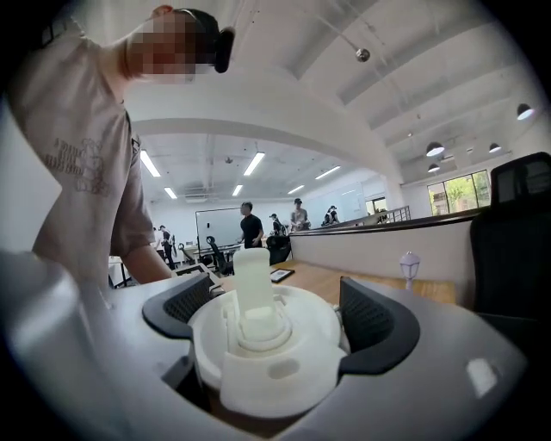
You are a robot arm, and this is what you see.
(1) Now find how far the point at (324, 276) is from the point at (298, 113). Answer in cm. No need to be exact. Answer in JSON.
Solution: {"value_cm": 205}
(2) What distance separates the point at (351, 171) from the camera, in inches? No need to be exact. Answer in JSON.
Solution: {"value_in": 198}
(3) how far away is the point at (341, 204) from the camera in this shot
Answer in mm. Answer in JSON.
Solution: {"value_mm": 5361}
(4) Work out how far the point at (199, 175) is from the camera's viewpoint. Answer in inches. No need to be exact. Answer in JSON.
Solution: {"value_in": 178}
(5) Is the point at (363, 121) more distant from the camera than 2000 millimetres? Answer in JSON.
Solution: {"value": true}
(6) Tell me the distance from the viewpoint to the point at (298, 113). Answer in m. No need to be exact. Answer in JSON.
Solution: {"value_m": 1.59}
